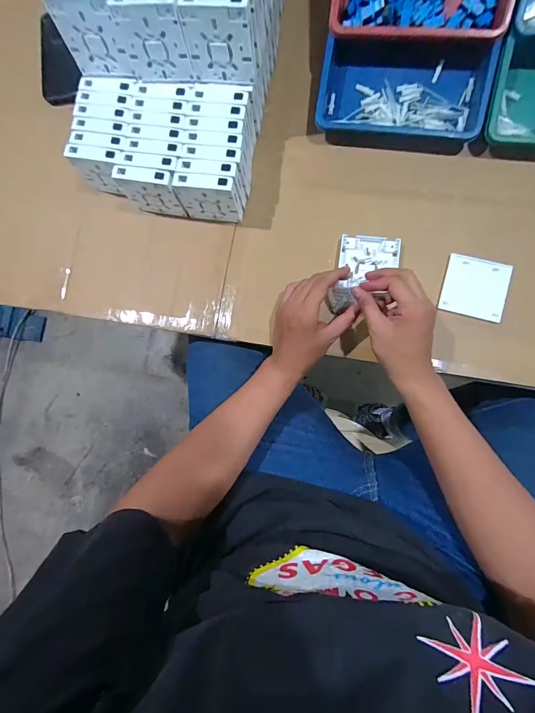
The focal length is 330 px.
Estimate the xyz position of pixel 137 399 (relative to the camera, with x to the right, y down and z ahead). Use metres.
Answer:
(-0.505, 0.168, 1.289)

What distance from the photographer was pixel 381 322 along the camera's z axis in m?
0.403

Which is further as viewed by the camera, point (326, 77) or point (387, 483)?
point (326, 77)

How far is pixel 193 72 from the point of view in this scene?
0.460 metres

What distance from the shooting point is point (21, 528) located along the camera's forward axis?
4.135ft

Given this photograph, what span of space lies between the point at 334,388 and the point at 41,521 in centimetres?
120.5

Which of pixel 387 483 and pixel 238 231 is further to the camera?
pixel 238 231

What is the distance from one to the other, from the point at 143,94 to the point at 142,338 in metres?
0.947

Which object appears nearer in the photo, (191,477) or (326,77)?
(191,477)

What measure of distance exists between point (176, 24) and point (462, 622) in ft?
2.169

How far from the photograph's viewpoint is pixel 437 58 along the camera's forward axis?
0.487 meters

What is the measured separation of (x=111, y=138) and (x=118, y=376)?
0.991 meters

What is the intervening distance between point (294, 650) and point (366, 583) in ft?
0.272

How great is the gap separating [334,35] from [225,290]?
0.398 meters

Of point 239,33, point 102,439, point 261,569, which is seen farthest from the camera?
point 102,439

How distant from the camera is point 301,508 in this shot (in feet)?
1.228

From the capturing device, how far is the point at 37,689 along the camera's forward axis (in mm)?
182

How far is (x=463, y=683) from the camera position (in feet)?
0.671

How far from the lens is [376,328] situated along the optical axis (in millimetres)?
408

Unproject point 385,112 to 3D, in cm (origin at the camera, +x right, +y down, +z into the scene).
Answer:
(18.1, -37.5, 50.8)

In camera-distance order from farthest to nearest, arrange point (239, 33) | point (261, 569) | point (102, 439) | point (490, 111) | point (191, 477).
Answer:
point (102, 439) > point (490, 111) > point (239, 33) > point (191, 477) > point (261, 569)

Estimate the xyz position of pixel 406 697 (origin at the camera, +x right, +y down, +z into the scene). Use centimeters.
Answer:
(8.3, 20.3, 19.7)

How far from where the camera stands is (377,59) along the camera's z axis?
19.83 inches
